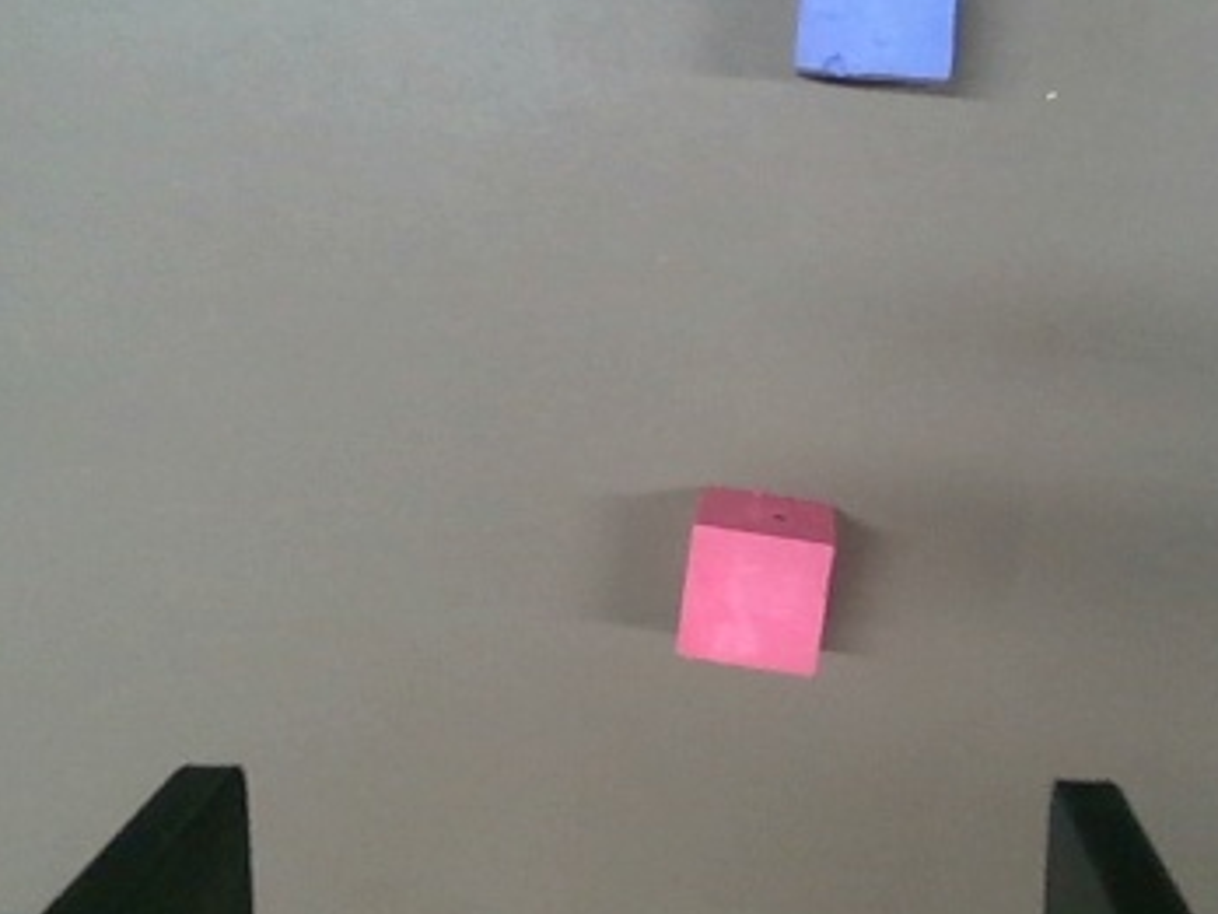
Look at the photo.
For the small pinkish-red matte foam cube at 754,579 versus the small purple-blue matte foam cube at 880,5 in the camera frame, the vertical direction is down.
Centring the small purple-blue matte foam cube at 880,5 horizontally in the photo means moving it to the left.
